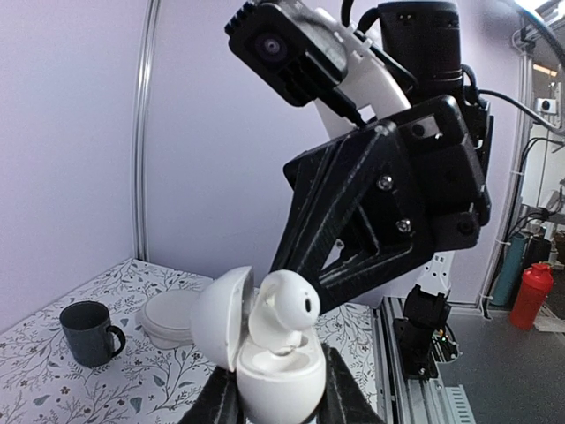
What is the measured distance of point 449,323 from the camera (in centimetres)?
61.8

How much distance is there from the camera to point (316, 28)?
115 millimetres

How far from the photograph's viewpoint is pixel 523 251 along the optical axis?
0.631 m

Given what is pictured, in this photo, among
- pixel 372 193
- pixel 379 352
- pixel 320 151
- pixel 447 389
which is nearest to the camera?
pixel 372 193

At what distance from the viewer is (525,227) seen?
62.4 cm

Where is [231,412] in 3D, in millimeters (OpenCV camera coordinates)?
(-12, 50, 62)

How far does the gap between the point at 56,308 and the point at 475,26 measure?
1203 millimetres

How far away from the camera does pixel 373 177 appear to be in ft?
0.359

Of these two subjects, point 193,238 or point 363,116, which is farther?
point 193,238

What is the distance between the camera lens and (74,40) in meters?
0.496

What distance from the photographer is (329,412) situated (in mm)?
63

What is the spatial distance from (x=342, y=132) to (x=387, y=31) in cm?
7.9

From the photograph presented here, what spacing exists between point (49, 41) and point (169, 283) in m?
0.648

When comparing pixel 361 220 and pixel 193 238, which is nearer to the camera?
pixel 361 220

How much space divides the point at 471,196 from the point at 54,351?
0.635m

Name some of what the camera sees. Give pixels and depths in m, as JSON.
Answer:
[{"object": "white charging case", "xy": [274, 375], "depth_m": 0.064}]

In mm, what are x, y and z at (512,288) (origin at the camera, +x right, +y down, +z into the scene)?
(657, 227, 655)

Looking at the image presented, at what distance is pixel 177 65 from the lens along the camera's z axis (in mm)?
742
